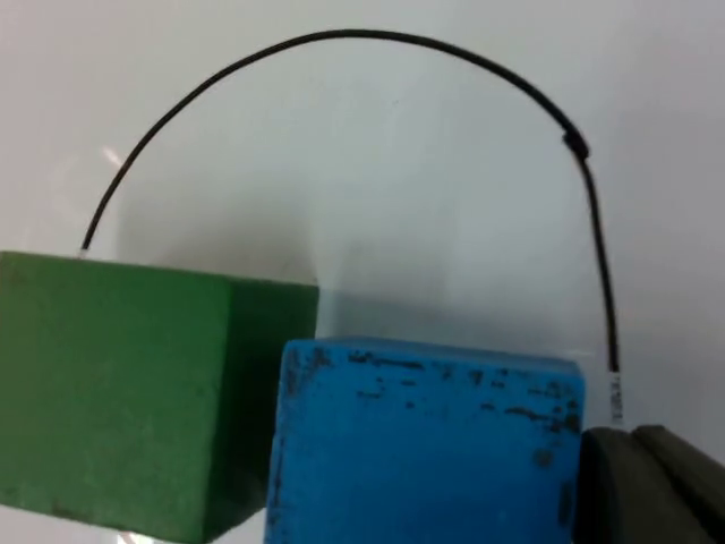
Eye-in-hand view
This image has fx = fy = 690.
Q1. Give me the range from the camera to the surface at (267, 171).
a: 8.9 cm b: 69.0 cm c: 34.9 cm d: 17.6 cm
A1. d

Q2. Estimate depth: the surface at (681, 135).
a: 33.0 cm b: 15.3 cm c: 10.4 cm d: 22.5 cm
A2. b

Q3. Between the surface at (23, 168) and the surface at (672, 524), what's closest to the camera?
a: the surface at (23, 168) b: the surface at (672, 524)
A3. b

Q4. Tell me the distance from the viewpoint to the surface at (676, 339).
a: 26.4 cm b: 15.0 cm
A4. b

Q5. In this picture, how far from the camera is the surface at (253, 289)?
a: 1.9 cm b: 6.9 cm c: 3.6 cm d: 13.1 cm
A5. d

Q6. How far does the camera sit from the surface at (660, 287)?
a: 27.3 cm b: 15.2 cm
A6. b

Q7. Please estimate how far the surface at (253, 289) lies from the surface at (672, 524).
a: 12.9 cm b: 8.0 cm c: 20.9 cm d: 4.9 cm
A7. b

